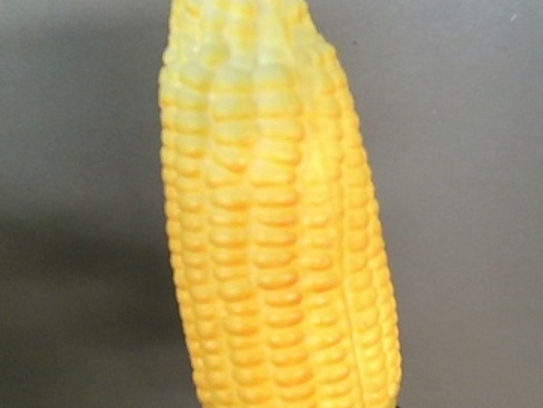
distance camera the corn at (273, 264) It's about 11.0 centimeters away.
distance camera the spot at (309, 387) It's about 11.7 centimeters away.
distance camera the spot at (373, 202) It's about 12.0 centimeters away.
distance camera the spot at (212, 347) It's about 12.0 centimeters away.
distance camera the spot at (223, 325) It's about 11.7 centimeters away.
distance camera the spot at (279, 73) It's about 10.5 centimeters away.
